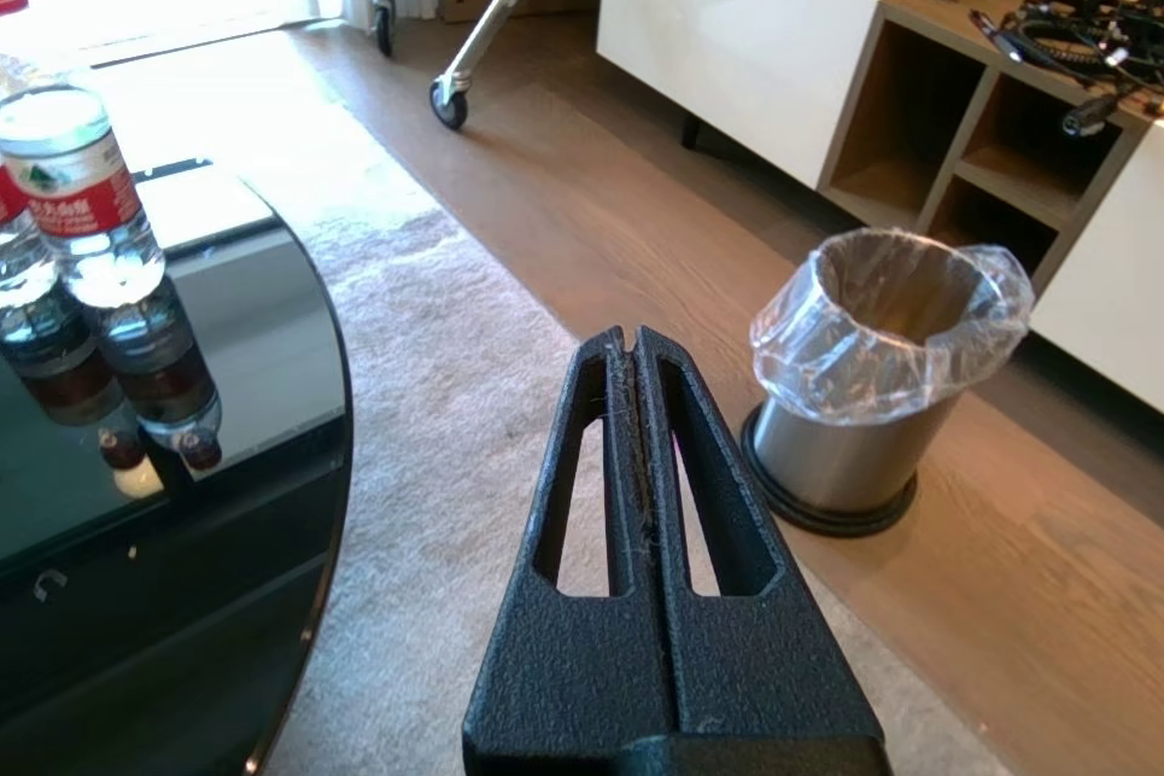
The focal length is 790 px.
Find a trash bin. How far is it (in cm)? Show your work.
Pixel: (906, 302)
Opposite edges: (772, 300), (945, 418)
Span in the image = sqrt((945 - 772)^2 + (418 - 300)^2) = 209 px
Real span: about 22.3 cm
Depth = focal length * real span / span in the image = 790 * 22.3 / 209 = 84.3 cm
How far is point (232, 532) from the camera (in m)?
0.412
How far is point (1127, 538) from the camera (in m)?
0.992
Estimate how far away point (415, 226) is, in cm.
135.7
